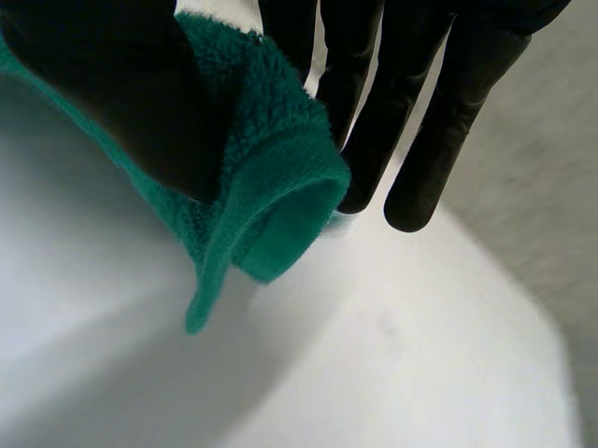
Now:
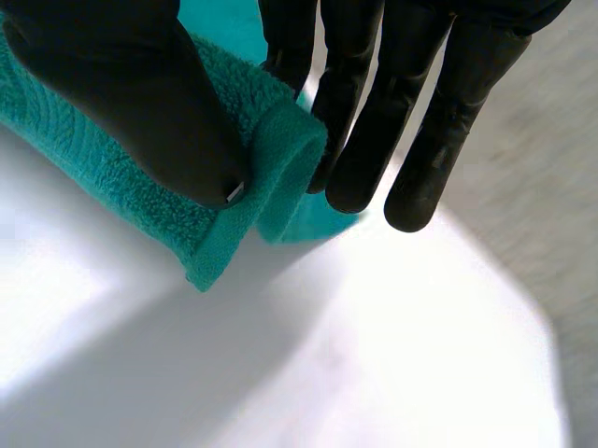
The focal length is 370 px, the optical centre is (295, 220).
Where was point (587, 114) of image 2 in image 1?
[589, 147]
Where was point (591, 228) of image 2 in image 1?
[597, 246]
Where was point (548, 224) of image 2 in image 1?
[558, 242]
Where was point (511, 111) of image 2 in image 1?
[523, 143]
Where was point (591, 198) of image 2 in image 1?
[596, 219]
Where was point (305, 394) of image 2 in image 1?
[369, 352]
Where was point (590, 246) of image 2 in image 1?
[596, 262]
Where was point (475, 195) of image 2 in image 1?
[491, 215]
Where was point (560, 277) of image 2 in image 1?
[570, 290]
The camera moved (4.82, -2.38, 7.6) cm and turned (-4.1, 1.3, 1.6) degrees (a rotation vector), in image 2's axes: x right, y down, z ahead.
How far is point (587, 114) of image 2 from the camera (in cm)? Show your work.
Same point in image 1: (589, 147)
Lens distortion: small
With the camera's turn undone = (589, 147) rotated by (4.1, -1.3, -1.6) degrees = (578, 112)
Disparity in x = 578 - 587 = -9 px, too small to triangulate
Depth: about 44.4 cm
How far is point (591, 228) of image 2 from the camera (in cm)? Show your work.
Same point in image 1: (597, 246)
Lens distortion: small
With the camera's turn undone = (597, 246) rotated by (4.1, -1.3, -1.6) degrees = (583, 211)
Disparity in y = 211 - 228 = -17 px
Pixels from centre = 211 - 220 = -9 px
Depth = (focal length * move down - pixels from centre * move ahead) / disparity = (370 * (-2.38) - (-9) * 7.6) / (-17) = (-880.6 - (-68.4)) / (-17) = -812.2 / (-17) = 47.8 cm
